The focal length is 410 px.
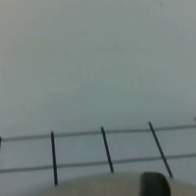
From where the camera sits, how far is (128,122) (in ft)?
1.353

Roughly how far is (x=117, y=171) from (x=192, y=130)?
0.102 meters

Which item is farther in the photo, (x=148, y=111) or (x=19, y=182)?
(x=148, y=111)

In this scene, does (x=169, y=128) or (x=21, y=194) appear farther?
(x=169, y=128)

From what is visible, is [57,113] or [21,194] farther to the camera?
[57,113]

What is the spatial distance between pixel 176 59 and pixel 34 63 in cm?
13.7

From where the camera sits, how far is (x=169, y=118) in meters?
0.426

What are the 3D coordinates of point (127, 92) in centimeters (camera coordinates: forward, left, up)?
(40.8, -2.9, 0.6)

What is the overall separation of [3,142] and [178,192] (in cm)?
17.1

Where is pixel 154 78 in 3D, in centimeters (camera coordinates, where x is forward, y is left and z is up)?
(40.6, -5.6, 2.0)

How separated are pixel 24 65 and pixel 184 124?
0.556 feet

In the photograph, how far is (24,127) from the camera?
408 mm

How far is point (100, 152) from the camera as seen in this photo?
36.8cm

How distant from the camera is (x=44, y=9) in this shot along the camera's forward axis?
1.142 ft

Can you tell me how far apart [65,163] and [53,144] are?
0.031 m

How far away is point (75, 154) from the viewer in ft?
1.197

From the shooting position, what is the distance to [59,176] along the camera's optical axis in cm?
33.9

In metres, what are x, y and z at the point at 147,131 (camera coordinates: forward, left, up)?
(0.400, -0.048, -0.033)

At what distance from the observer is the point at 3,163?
35.2 cm

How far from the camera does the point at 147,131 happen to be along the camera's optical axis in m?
0.400

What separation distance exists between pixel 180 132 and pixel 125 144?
58 mm
